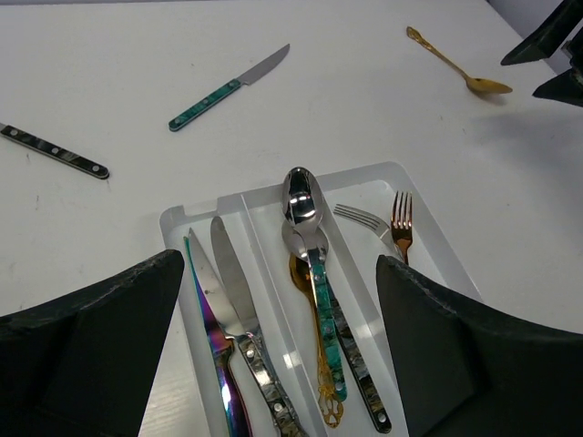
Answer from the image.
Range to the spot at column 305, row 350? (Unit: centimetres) 31.0 centimetres
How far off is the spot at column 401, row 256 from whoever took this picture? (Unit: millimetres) 366 millimetres
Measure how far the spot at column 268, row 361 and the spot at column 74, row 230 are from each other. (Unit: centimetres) 21.5 centimetres
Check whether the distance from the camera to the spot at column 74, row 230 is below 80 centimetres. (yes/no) yes
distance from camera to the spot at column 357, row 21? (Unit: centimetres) 59.2 centimetres
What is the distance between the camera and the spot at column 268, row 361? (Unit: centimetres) 29.5 centimetres
